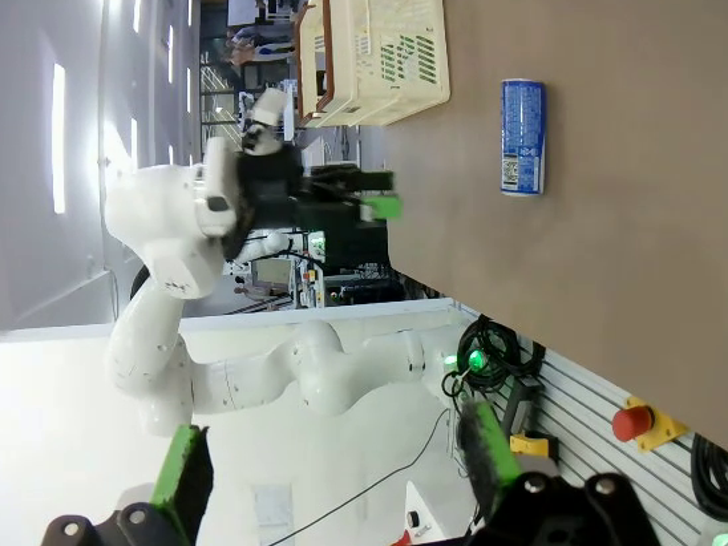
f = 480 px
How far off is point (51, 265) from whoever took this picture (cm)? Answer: 262.5
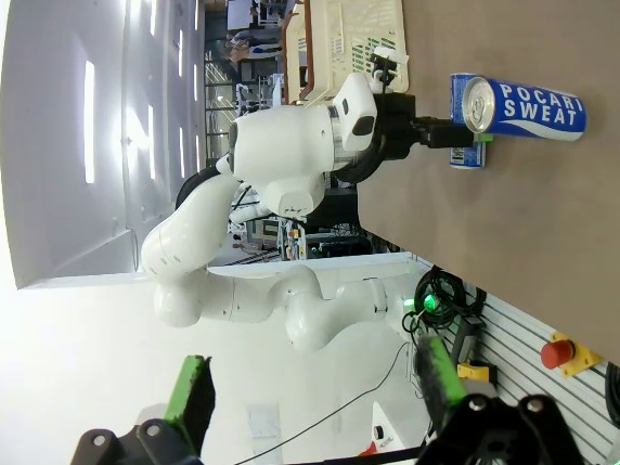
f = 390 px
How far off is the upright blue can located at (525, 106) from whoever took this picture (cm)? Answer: 30.5
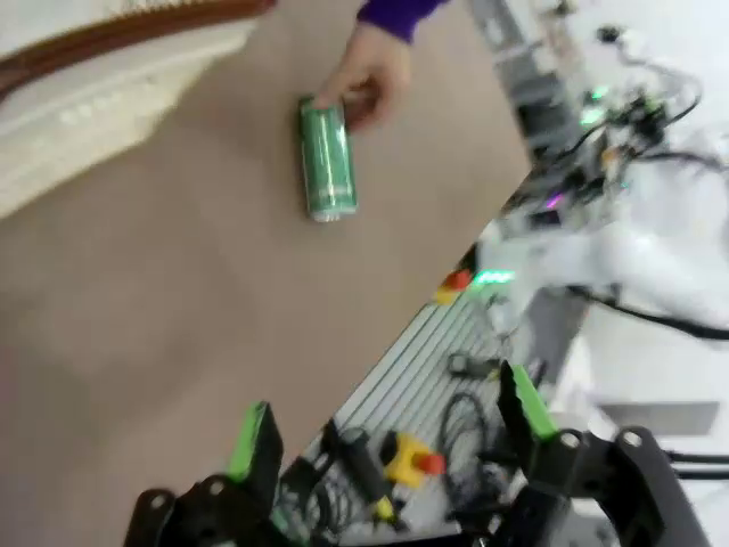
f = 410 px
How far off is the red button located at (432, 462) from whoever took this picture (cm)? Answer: 63.7
